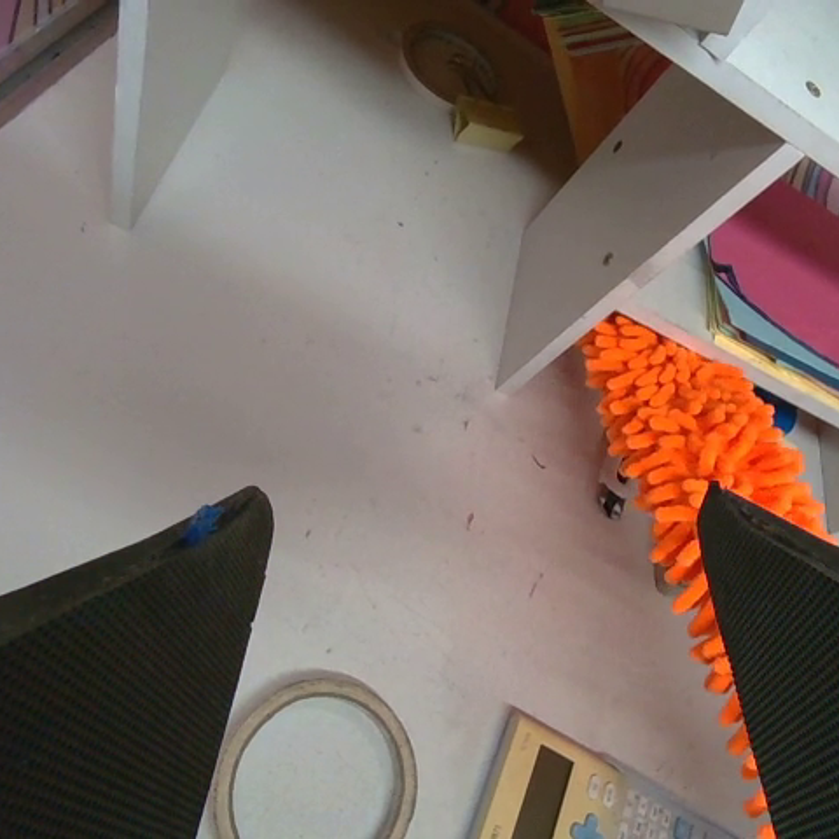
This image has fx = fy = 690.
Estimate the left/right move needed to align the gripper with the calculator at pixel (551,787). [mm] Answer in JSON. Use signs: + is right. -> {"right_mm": 33}
